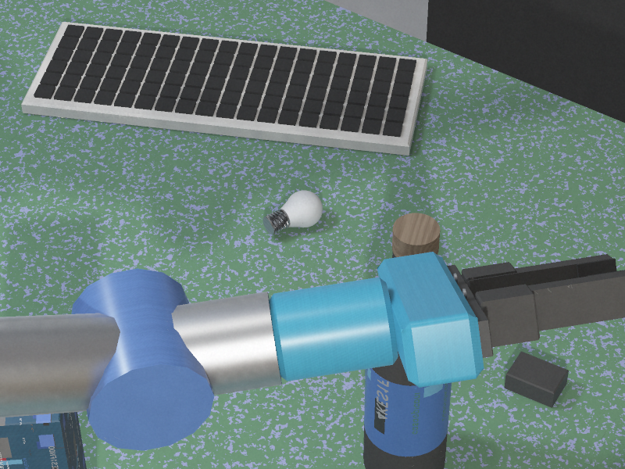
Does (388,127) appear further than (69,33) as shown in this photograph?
No

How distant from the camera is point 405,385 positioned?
3.482 ft

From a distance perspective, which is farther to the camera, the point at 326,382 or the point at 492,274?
the point at 326,382

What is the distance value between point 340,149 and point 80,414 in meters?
0.367

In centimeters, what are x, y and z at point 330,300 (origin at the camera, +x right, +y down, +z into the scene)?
(0.9, 3.3, 80.0)

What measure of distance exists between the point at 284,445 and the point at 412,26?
1664 mm

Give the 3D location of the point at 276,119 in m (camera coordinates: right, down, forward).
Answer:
(-0.032, -0.104, 1.428)

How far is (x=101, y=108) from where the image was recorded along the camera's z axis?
4.726 feet

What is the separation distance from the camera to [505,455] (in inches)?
45.82

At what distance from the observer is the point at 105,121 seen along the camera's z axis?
144.5cm

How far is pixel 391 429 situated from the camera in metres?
1.096

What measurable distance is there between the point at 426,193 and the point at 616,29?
43.29 inches

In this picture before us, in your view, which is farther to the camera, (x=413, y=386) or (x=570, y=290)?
(x=413, y=386)

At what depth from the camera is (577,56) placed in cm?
245.3

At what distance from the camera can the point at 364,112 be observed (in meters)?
1.433

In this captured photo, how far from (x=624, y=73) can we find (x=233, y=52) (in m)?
1.074

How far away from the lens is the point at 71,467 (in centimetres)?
97.4
